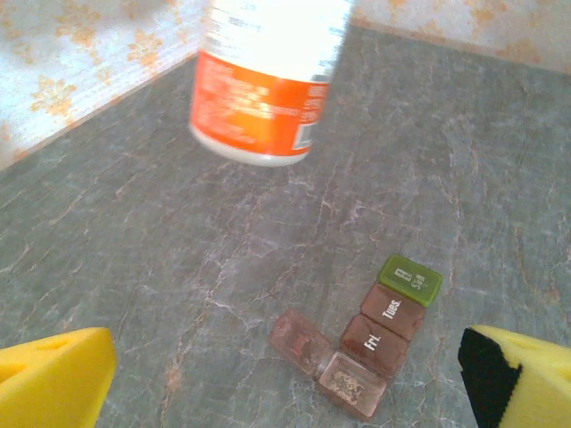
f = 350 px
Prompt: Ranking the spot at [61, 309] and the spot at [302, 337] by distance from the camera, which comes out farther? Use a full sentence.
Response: Between the spot at [61, 309] and the spot at [302, 337], the object deeper in the scene is the spot at [61, 309].

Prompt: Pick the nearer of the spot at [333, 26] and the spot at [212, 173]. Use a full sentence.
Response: For the spot at [333, 26] versus the spot at [212, 173], closer to the camera is the spot at [333, 26].

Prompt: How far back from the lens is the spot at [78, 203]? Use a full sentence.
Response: From where the picture was taken, the spot at [78, 203] is about 364 millimetres away.

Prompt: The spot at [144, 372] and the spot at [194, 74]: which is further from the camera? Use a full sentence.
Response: Comparing how far the spot at [144, 372] and the spot at [194, 74] are from the camera, the farther is the spot at [194, 74].

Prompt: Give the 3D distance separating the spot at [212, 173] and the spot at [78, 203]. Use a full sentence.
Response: A string stretched from the spot at [212, 173] to the spot at [78, 203] would measure 142 millimetres.

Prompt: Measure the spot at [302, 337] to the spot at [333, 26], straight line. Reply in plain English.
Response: Straight-line distance, the spot at [302, 337] to the spot at [333, 26]: 186 millimetres.

